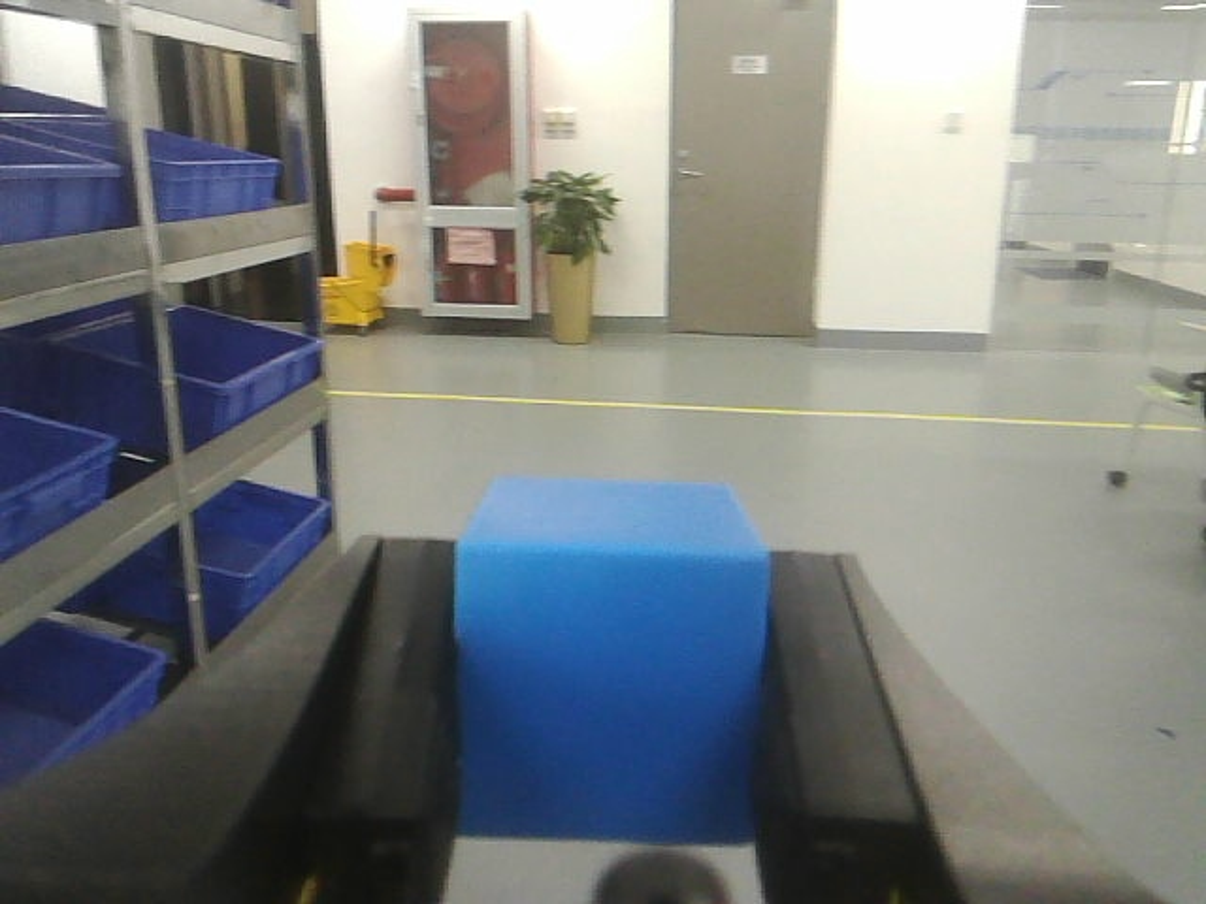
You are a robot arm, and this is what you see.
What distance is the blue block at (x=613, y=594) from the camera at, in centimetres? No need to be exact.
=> I'd estimate 9 centimetres.
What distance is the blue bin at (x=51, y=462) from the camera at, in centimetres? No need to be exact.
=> I'd estimate 146 centimetres.
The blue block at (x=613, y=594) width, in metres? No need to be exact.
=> The blue block at (x=613, y=594): about 0.03 metres.
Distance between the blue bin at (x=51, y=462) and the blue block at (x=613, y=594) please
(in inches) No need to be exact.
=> Roughly 63 inches.
